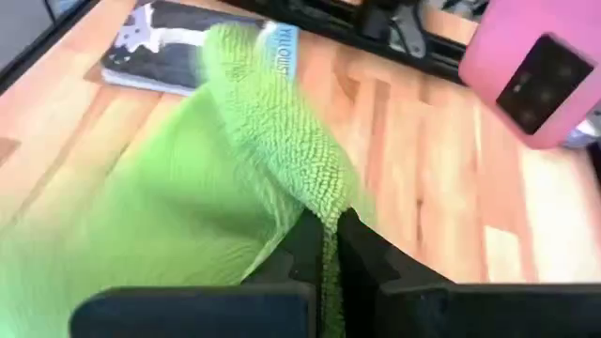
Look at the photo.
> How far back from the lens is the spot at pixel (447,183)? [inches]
14 in.
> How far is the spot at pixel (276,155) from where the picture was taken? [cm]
11 cm.
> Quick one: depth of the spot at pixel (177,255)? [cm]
25 cm.
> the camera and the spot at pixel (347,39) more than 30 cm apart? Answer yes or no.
Yes.
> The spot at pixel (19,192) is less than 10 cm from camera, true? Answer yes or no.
No.
